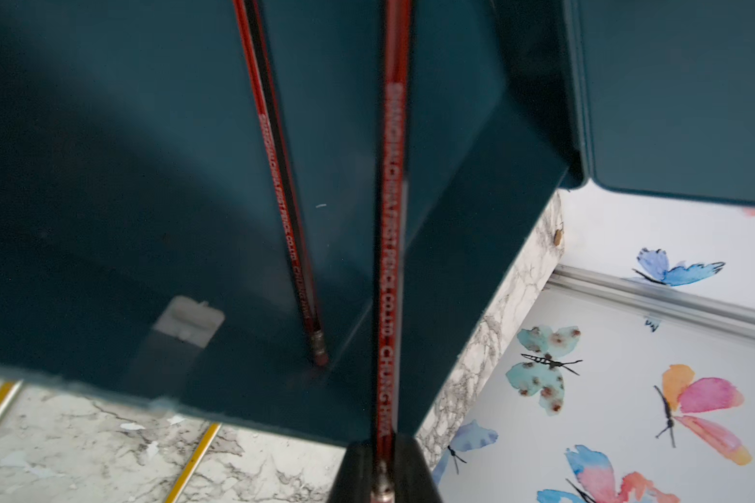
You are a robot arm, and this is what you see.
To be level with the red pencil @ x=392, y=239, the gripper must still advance 0.8 cm.
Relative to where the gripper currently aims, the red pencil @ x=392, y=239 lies 0.4 cm right and 6.1 cm up.
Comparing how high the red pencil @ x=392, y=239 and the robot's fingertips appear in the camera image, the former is higher.
